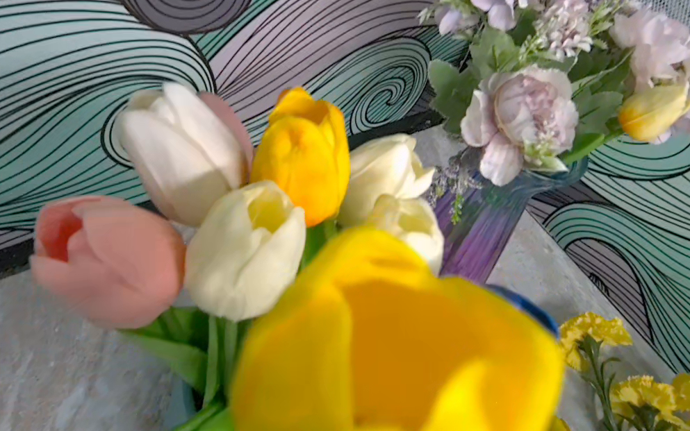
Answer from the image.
the spot at pixel 681,159 distance to camera: 55.1 centimeters.
the spot at pixel 64,413 distance to camera: 38.5 centimeters.
the spot at pixel 643,30 distance to camera: 32.9 centimeters.
the spot at pixel 682,137 distance to camera: 54.0 centimeters.
the spot at pixel 76,153 distance to camera: 43.3 centimeters.
the spot at pixel 559,427 distance to camera: 46.4 centimeters.
the spot at pixel 552,262 distance to camera: 61.9 centimeters.
